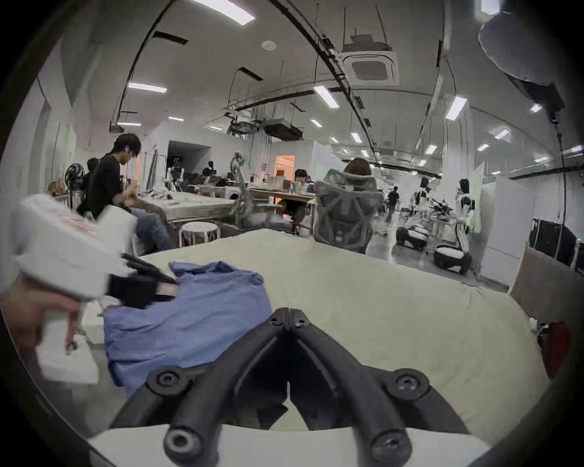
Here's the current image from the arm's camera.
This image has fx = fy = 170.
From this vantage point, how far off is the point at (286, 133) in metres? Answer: 6.40 m
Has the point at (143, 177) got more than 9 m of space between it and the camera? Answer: no
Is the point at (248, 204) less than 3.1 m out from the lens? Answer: yes
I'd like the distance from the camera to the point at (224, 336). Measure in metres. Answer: 0.33 m
